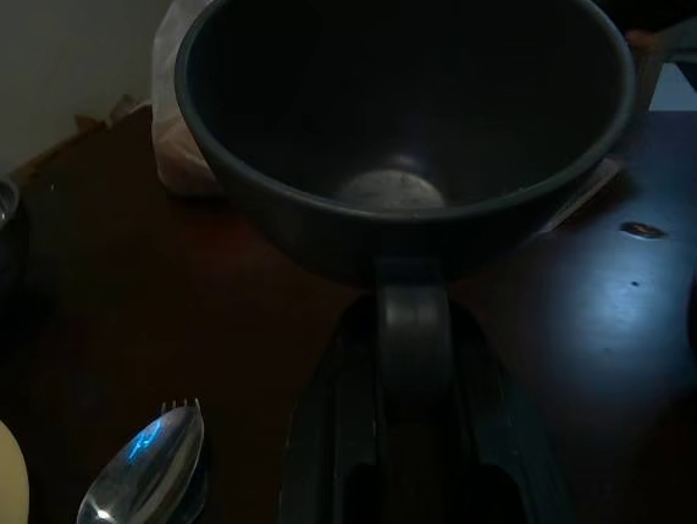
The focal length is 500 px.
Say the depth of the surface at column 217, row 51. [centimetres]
approximately 11.4 cm
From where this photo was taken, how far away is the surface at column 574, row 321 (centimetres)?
approximately 25.5 cm
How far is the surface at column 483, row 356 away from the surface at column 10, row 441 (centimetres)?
approximately 21.5 cm
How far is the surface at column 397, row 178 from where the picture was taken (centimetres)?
approximately 16.3 cm
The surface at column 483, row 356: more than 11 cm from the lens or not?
no
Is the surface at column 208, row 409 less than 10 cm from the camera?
no
